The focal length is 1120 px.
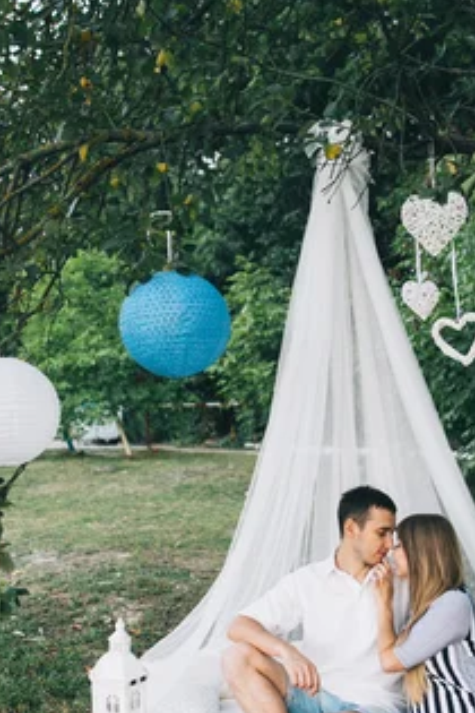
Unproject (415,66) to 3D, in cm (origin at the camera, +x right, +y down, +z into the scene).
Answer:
(56, -91, 360)

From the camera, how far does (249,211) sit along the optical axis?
13.3m

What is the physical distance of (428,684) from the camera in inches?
122

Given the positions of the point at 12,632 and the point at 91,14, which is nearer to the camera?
the point at 91,14

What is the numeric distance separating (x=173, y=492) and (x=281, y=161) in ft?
21.0

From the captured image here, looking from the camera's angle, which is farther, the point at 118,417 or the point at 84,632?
the point at 118,417

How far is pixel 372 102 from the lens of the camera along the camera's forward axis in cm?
379

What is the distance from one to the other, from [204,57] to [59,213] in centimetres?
89

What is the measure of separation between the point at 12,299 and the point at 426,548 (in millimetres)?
1574

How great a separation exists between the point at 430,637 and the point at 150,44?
224cm

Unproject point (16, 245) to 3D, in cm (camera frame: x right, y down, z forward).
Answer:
(-68, -34, 358)

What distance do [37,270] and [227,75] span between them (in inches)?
35.2

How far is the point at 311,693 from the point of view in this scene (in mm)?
3299

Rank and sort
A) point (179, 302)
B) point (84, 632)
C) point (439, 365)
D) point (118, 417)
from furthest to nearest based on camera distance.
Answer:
1. point (118, 417)
2. point (439, 365)
3. point (84, 632)
4. point (179, 302)

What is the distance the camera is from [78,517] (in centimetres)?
903

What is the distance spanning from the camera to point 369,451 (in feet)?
13.3

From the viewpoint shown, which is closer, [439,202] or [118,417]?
[439,202]

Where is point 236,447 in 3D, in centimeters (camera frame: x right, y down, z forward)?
(-1, 119, 1472)

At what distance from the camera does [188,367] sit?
361 centimetres

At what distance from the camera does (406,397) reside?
12.7ft

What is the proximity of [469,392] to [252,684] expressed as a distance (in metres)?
4.31

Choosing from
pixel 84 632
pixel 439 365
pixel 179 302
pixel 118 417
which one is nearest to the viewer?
pixel 179 302

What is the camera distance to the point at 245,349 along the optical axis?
1096cm
